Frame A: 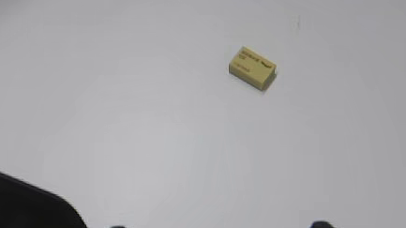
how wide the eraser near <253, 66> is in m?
0.024 meters
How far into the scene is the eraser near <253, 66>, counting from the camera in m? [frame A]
0.360 meters
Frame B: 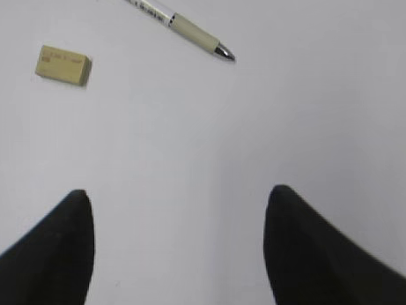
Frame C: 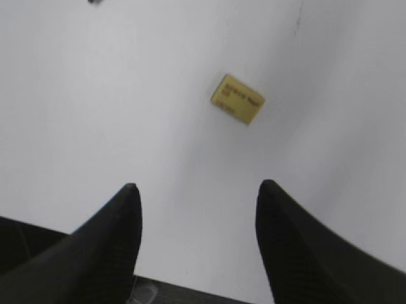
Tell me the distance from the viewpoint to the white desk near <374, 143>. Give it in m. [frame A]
0.350 meters
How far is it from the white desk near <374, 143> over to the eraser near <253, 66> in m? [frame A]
0.110 meters
